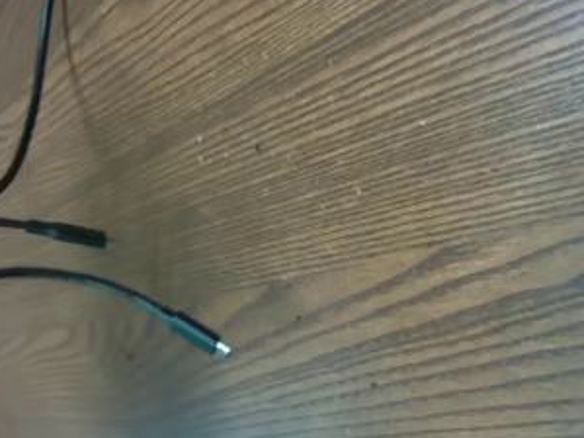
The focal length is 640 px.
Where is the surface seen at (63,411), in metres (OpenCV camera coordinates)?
(-0.204, 0.173, 0.568)

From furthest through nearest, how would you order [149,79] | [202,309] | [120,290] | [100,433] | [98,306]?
1. [100,433]
2. [98,306]
3. [120,290]
4. [202,309]
5. [149,79]

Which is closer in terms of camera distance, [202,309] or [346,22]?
[346,22]

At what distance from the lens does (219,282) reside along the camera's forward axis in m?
0.344

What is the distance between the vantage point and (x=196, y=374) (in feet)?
1.284

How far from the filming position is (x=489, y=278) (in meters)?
0.229

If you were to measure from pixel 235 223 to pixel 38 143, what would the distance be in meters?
0.193

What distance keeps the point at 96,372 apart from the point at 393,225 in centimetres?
32.8

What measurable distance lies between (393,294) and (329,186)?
5.3 centimetres

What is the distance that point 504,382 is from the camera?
0.236m

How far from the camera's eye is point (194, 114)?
31.7 centimetres

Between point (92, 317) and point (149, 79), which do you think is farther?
point (92, 317)

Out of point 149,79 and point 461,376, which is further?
point 149,79

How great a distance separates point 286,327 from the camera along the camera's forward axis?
31.7cm

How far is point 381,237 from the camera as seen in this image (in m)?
0.258

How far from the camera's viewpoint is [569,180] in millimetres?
198

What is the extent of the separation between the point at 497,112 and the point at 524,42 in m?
0.024

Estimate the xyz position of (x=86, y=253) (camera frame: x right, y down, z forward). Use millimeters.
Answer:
(-139, 24, 439)

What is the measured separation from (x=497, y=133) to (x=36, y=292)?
1.400ft

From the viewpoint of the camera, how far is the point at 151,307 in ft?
1.327

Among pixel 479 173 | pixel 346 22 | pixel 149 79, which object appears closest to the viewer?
pixel 479 173

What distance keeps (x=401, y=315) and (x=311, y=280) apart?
50mm

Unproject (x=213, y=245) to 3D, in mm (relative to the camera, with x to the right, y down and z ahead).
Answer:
(-41, 14, 338)
